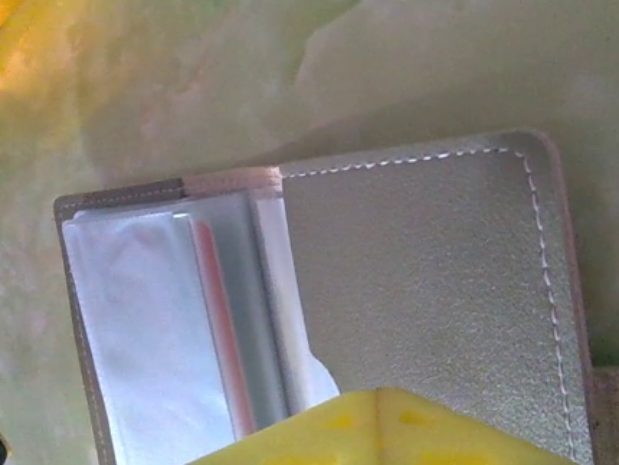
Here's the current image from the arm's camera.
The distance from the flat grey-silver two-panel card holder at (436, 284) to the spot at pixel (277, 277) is 4.0 cm.
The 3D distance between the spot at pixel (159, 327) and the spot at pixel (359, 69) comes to 8.3 cm.
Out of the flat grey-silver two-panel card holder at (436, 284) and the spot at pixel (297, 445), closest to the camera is the spot at pixel (297, 445).
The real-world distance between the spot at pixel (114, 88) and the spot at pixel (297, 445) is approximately 12.6 cm.
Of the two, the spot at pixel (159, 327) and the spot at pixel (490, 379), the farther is the spot at pixel (159, 327).
